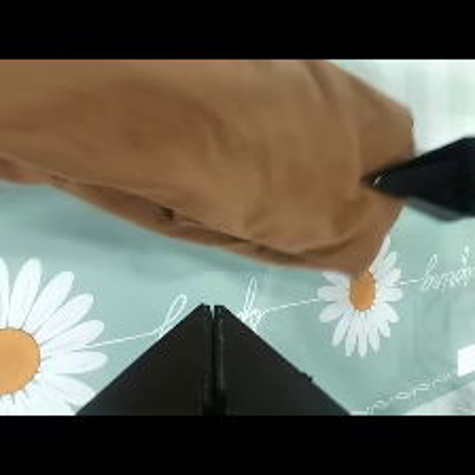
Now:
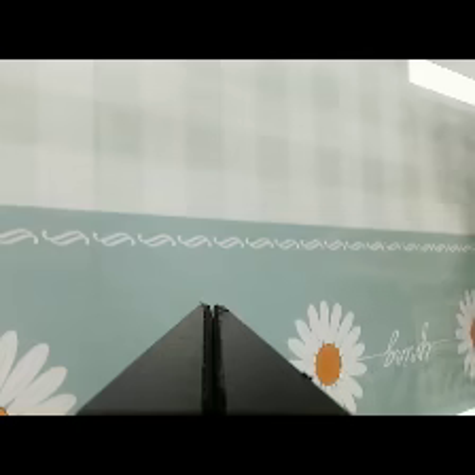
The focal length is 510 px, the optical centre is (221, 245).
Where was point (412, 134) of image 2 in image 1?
out of view
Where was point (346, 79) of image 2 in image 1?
out of view
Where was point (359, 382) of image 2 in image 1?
[394, 308]
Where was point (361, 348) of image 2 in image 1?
[397, 274]
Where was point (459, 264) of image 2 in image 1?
out of view
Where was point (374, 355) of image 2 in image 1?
[410, 280]
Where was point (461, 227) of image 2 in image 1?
out of view
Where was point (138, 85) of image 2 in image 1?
out of view
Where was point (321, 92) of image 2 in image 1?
out of view
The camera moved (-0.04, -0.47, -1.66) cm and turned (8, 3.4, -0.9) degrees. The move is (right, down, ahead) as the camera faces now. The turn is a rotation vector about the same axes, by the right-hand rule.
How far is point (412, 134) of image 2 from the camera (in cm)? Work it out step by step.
Match in image 1: out of view, so can't triangulate
Estimated depth ≈ 59.8 cm
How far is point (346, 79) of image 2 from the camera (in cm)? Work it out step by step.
Match in image 1: out of view, so can't triangulate
Estimated depth ≈ 52.5 cm
